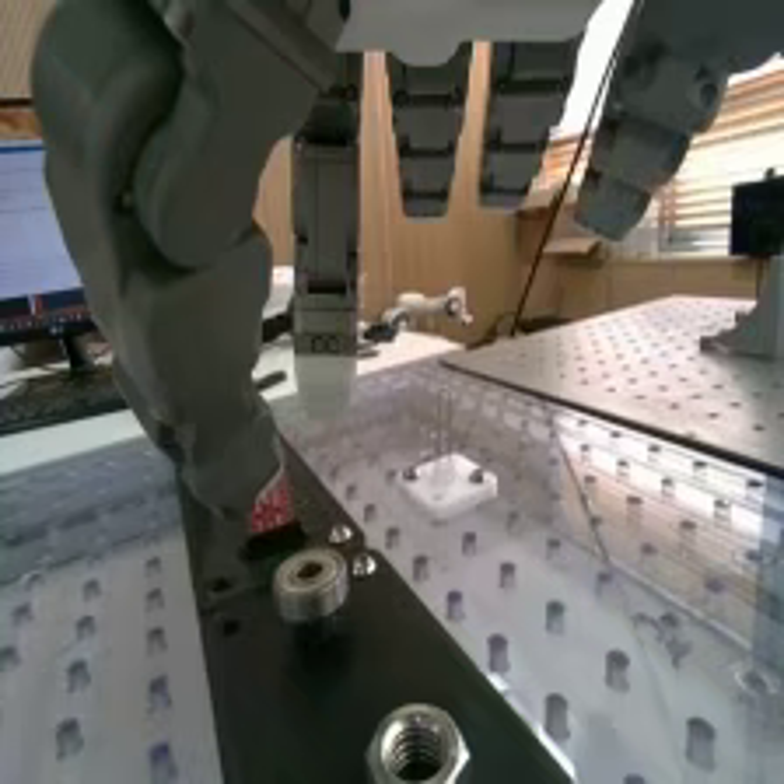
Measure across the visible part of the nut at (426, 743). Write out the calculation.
Physical span ≈ 1.8 cm
Opposite edges: (372, 743), (463, 743)
Apparent span = 463 - 372 = 91 px
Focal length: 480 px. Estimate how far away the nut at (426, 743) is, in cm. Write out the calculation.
Distance = focal length · physical span / apparent span = 480 · 1.8 / 91 = 9.5 cm
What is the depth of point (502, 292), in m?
3.254
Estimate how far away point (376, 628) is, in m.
0.151
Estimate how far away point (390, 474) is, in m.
0.268
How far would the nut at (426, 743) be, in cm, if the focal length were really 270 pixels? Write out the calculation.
Distance = focal length · physical span / apparent span = 270 · 1.8 / 91 = 5.3 cm
